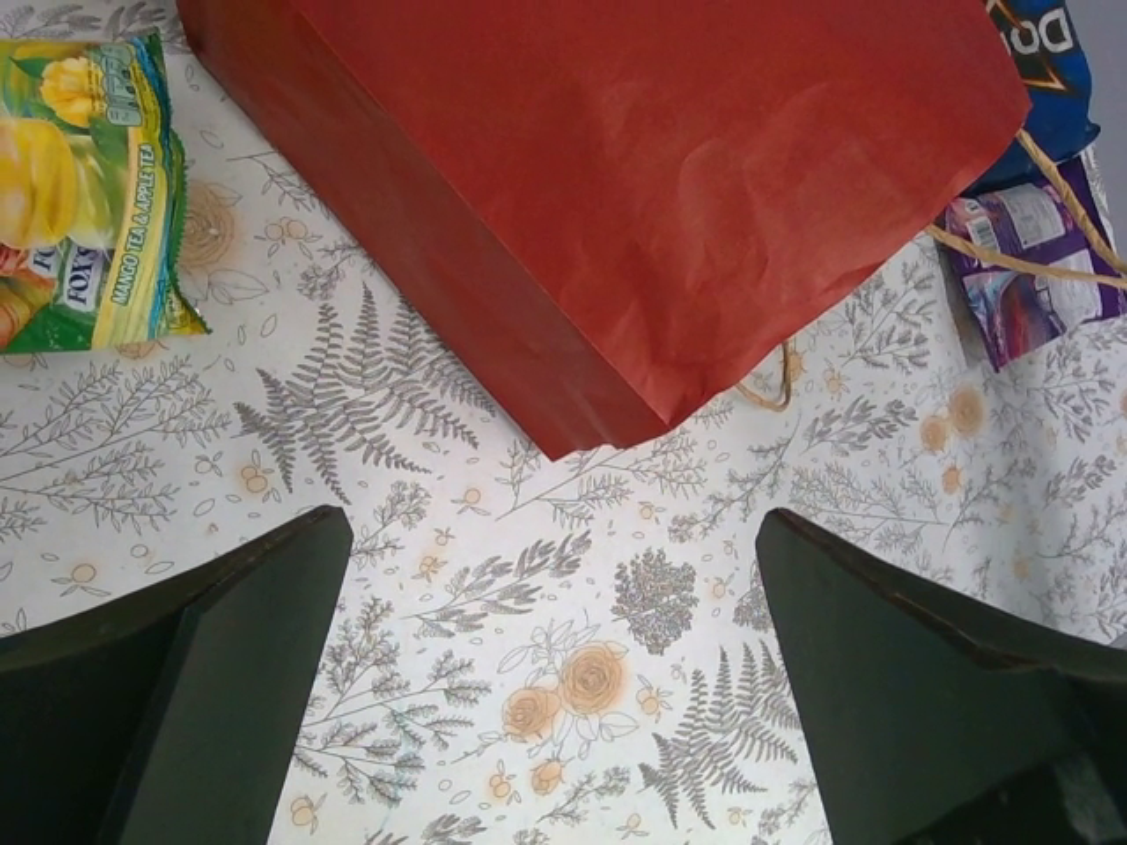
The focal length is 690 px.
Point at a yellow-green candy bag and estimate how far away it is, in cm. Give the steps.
Position in the image: (92, 154)
Edge pixels: (92, 45), (103, 346)
Size in the image = √((103 - 92)² + (346 - 45)²) = 301 px
True size ≈ 12.5 cm
Distance = focal length × true size / size in the image = 690 × 12.5 / 301 = 28.7 cm
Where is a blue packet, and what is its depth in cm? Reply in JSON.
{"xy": [1039, 34], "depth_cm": 53.4}
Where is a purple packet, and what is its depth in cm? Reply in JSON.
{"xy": [1023, 308], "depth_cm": 51.8}
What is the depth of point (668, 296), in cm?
24.9
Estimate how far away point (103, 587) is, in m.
0.298
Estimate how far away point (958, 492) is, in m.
0.520
